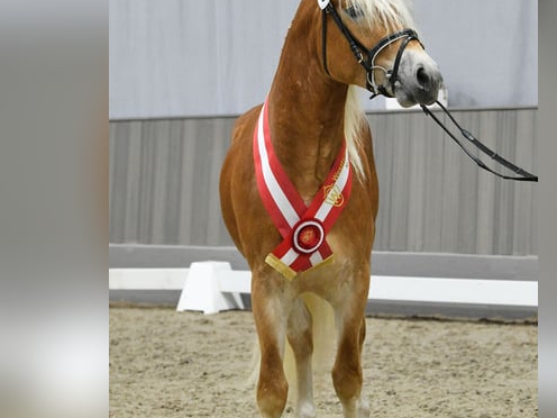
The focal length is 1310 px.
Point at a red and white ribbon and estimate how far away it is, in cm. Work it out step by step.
Position in the image: (295, 210)
Opposite edges: (266, 105), (313, 266)
Apparent span = √((313 - 266)² + (266 - 105)²) = 168 px
Actual span ≈ 44.0 cm
Distance from the camera = focal length · actual span / apparent span = 1310 · 44.0 / 168 = 343.1 cm
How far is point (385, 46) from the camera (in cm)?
317.0
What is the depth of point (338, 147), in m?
3.487
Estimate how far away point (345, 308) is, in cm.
353.1
